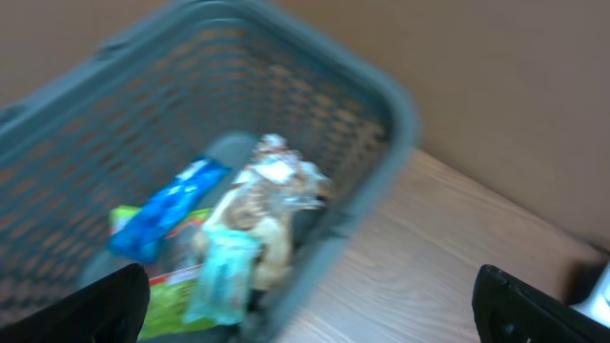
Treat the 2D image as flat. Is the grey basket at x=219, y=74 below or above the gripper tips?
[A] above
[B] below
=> A
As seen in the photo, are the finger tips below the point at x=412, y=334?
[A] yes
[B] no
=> B
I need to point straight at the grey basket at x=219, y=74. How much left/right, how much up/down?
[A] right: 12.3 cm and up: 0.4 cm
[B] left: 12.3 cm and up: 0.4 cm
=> B
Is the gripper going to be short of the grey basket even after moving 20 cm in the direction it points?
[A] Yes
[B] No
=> A
